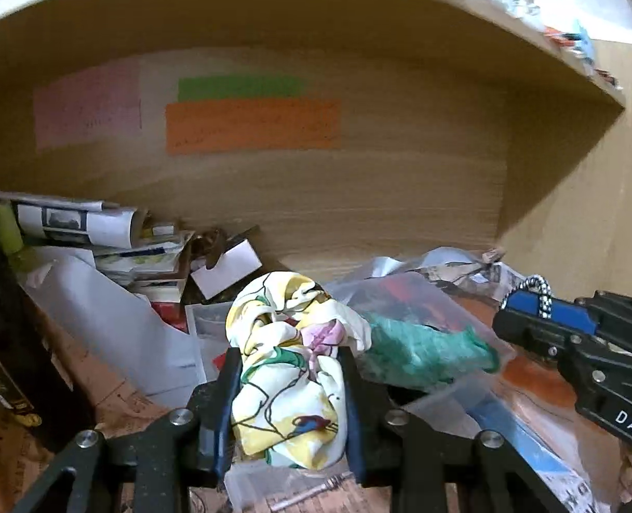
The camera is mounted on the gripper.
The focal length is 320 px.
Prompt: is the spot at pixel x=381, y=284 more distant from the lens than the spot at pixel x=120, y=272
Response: Yep.

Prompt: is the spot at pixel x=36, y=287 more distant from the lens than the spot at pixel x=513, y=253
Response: Nope.

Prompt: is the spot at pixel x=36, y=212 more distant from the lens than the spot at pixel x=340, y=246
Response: Nope.

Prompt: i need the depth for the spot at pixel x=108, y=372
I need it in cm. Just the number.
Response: 19.4

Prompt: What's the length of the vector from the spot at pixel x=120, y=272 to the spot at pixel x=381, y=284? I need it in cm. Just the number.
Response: 30.5

